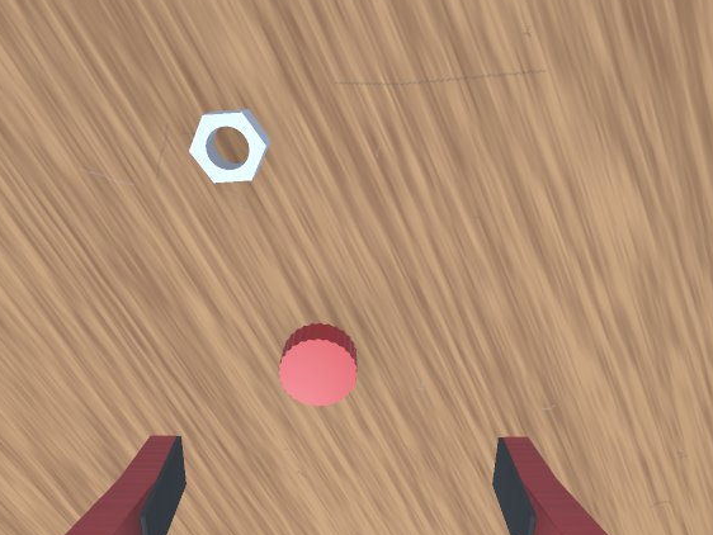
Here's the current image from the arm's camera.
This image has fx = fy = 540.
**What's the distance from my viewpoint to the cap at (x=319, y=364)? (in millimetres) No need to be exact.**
179 mm

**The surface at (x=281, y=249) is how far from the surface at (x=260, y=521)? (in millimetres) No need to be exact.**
119 mm

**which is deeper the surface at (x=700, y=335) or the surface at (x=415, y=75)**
The surface at (x=700, y=335)

